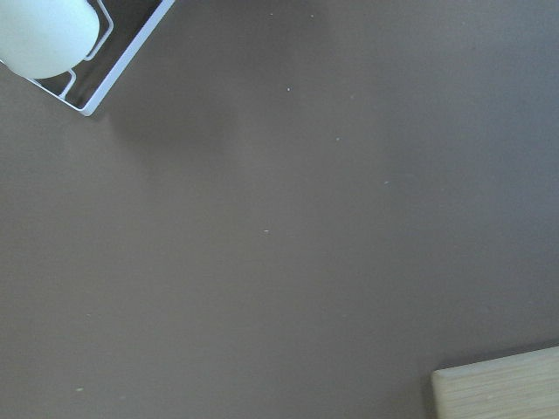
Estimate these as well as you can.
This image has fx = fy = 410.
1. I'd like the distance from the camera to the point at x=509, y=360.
The camera is 33.9 cm from the point at x=509, y=360.
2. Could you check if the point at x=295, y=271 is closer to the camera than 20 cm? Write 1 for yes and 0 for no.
0
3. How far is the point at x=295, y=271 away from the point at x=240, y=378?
Roughly 10.3 cm in a straight line.
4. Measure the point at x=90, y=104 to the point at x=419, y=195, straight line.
Roughly 31.2 cm in a straight line.
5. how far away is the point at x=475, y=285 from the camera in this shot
36.1 cm, roughly.
